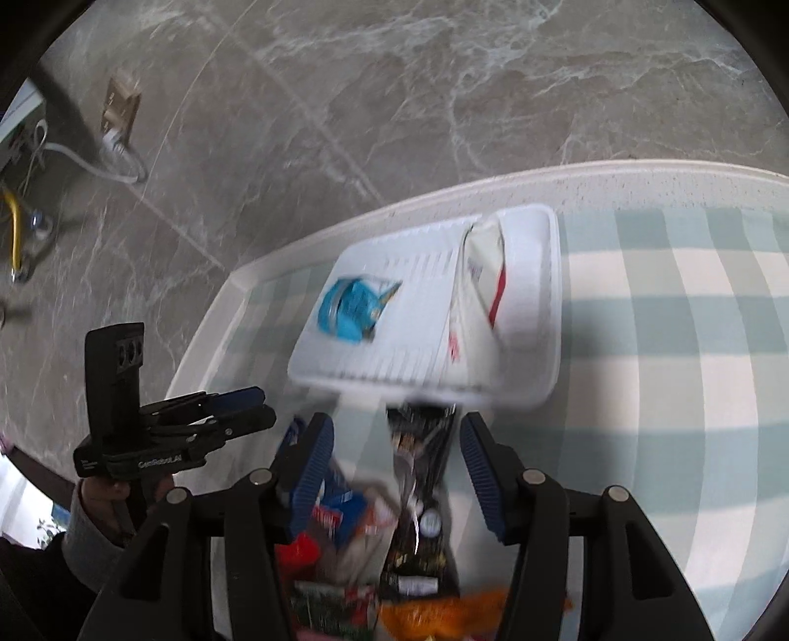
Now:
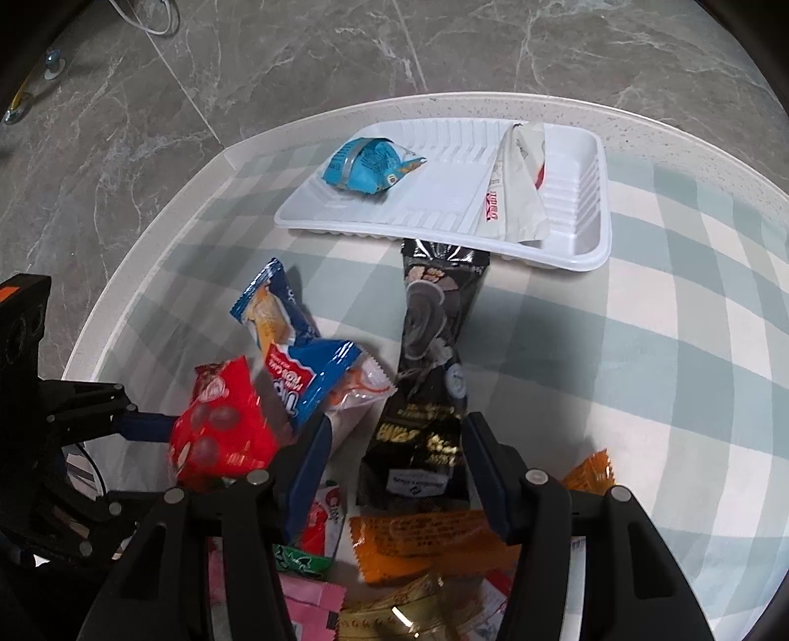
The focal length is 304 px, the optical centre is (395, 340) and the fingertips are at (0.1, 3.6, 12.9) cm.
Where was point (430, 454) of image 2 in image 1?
[420, 568]
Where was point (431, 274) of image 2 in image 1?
[406, 440]
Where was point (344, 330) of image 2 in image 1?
[360, 472]
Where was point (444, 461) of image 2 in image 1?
[432, 571]
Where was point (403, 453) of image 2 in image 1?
[405, 568]
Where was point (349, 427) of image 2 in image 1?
[372, 547]
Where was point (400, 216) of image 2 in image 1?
[386, 358]
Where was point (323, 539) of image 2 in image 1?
[366, 618]
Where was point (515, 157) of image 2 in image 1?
[467, 286]
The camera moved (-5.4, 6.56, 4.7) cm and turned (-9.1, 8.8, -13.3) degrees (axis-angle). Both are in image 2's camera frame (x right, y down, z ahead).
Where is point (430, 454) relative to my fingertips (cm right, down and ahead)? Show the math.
Match in image 1: (420, 568)
Lens distortion: too large to triangulate
Estimated depth ~ 12.3 cm
Right of the camera ~ 1.5 cm
Down from the camera ~ 4.9 cm
From the fingertips = (right, down, depth) - fingertips = (1.5, 4.9, 12.3) - (0.1, 3.6, 12.9) = (1.4, 1.3, -0.6) cm
Between the fingers? maybe
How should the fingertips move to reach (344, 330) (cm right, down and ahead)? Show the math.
Match in image 1: (360, 472)
Lens distortion: too large to triangulate
Estimated depth ~ 19.6 cm
Right of the camera = (x - centre x) * depth / focal length = (344 - 395) * 19.6 / 304 = -3.3 cm
Down from the camera = (y - centre y) * depth / focal length = (330 - 340) * 19.6 / 304 = -0.6 cm
From the fingertips = (right, down, depth) - fingertips = (-3.3, -0.6, 19.6) - (0.1, 3.6, 12.9) = (-3.4, -4.2, 6.7) cm
Between the fingers? no
